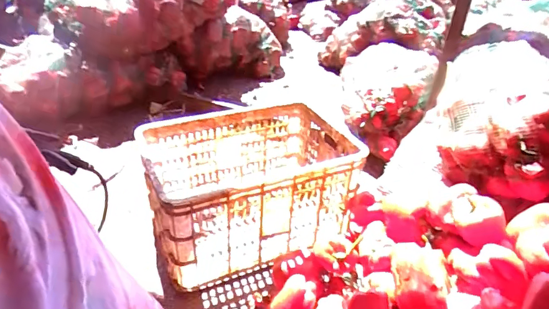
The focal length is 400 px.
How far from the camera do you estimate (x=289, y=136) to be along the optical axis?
1272mm

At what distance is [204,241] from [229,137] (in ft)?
1.202

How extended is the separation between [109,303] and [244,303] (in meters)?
0.811

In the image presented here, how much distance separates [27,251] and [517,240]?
0.875m

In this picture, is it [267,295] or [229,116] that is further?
[229,116]

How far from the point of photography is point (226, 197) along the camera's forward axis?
33.67 inches

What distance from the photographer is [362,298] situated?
765 mm

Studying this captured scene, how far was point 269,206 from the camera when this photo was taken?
39.65 inches

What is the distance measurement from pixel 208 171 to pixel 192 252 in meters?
0.344

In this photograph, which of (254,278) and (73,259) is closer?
(73,259)

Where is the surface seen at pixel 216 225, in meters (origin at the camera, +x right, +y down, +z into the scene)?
(-0.129, 0.157, 0.890)

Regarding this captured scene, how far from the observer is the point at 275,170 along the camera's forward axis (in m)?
1.310

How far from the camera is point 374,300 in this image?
2.464 feet

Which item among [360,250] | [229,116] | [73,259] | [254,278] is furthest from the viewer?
[229,116]

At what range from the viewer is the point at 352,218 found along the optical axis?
1.019 metres

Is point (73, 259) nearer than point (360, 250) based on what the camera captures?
Yes

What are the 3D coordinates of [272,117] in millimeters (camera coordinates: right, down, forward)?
(-5, -110, 1186)

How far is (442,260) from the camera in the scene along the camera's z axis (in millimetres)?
835

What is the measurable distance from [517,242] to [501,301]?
192 millimetres

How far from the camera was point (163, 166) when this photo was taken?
1160 mm

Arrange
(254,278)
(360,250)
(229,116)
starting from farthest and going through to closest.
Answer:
(229,116), (254,278), (360,250)

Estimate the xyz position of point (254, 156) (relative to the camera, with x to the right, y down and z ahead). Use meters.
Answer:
(-0.061, 0.007, 1.248)

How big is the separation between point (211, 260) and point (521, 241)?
65.4cm
